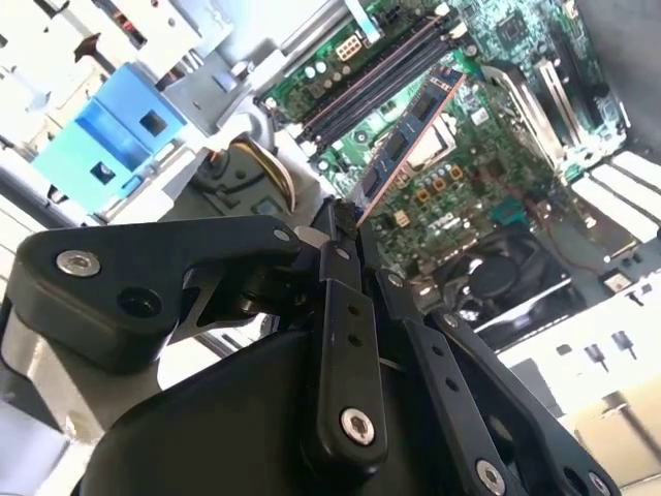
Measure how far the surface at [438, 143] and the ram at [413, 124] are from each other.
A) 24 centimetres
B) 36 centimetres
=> A
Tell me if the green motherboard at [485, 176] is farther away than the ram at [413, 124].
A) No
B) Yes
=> B
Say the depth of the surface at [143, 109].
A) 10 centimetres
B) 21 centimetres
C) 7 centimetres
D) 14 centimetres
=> B
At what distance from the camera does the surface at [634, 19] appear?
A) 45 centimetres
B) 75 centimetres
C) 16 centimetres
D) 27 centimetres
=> D
